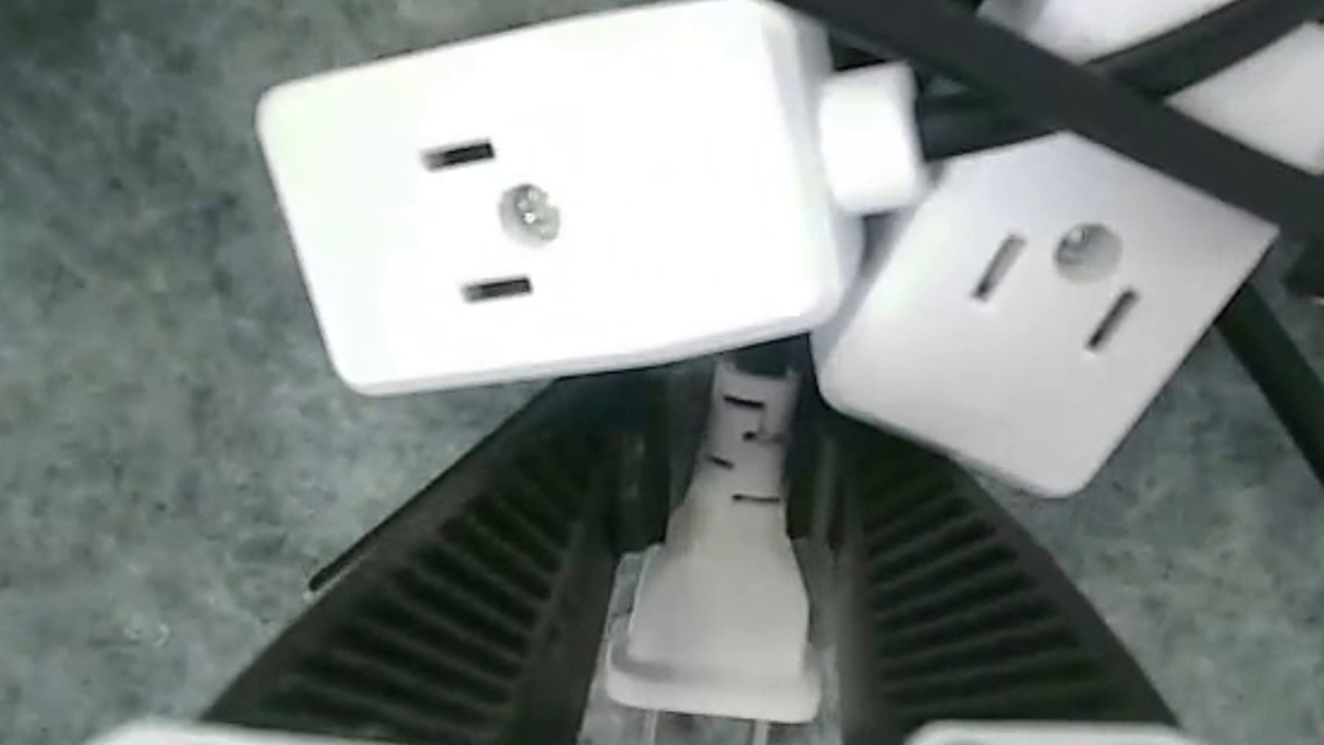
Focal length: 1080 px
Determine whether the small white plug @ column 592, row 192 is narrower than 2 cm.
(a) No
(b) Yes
(a) No
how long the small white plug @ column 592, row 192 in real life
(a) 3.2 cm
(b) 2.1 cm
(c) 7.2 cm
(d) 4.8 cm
(d) 4.8 cm
